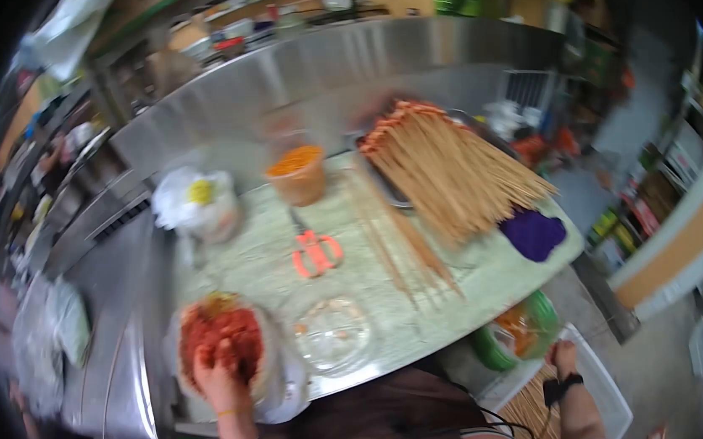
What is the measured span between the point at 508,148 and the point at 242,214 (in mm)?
721

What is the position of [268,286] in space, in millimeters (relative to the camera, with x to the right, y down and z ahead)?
(-173, 138, 505)

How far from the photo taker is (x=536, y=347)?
58.6cm

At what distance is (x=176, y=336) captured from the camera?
0.38 m

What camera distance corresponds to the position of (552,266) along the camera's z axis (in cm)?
41.5

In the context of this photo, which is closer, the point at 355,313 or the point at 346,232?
the point at 355,313

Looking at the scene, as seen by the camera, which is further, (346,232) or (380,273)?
(346,232)

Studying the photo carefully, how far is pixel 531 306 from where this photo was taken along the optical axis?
680 mm

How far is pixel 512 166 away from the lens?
0.52m

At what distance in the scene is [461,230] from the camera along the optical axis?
42.3 cm

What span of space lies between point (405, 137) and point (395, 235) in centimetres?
23.9

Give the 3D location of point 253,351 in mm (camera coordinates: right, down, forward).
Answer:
(-173, 225, 381)

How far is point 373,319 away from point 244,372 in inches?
9.65

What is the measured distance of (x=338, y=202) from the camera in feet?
1.95

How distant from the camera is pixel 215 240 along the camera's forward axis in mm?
570

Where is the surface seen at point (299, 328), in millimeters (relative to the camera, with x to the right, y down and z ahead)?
(-95, 193, 427)

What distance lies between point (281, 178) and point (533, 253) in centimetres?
55.9

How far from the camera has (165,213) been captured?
1.507ft

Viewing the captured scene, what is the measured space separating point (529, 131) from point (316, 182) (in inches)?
42.80

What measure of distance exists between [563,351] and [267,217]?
2.654 ft
